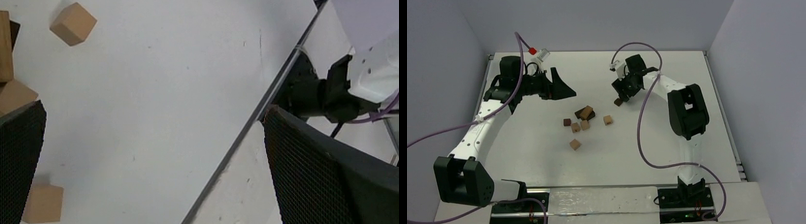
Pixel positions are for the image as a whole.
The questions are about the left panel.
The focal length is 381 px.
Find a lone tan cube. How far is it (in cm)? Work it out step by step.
Position in the image: (73, 23)
Edges: (59, 12), (87, 37)
Span in pixels = √((87 - 59)² + (37 - 12)²) = 38 px
Actual span ≈ 4.0 cm
Distance = focal length × actual span / span in pixels = 381 × 4.0 / 38 = 40.1 cm
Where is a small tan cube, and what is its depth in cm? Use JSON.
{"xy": [9, 96], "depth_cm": 32.6}
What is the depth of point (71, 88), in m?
0.40
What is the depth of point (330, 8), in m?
0.83
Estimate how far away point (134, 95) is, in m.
0.45
